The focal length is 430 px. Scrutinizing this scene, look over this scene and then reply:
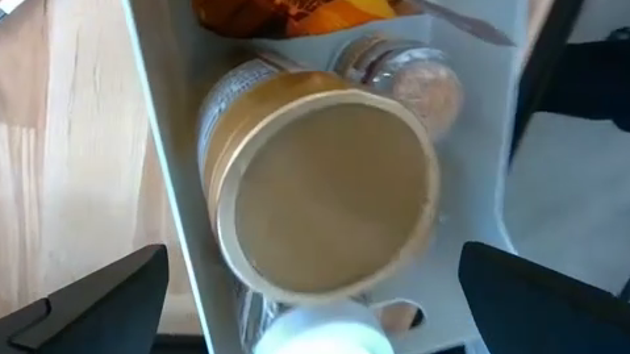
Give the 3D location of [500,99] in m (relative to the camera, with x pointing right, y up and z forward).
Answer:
(0.077, 0.032, 0.185)

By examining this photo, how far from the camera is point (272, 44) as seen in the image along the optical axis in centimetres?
19.2

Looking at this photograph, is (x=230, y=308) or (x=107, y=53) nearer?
(x=230, y=308)

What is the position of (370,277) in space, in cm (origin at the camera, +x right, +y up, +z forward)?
(1.6, -3.0, 13.0)

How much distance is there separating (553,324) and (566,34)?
0.696 feet

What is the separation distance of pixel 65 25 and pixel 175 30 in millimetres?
45

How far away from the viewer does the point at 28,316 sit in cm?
6.3

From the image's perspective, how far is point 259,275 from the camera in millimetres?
119

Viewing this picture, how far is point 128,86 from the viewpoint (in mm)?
184

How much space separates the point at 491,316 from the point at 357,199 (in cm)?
4.4

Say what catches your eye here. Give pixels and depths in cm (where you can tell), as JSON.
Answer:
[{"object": "clear tray", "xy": [190, 198]}, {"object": "gold-lidded can", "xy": [322, 195], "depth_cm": 11.7}]

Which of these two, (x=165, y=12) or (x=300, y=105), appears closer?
(x=300, y=105)

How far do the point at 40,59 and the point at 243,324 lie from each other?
13.8cm

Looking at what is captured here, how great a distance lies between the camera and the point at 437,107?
0.613ft

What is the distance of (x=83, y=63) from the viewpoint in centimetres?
17.5

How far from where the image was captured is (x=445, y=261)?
0.204 metres

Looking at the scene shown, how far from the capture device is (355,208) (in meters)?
0.121

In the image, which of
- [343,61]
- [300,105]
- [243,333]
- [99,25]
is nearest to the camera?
[300,105]
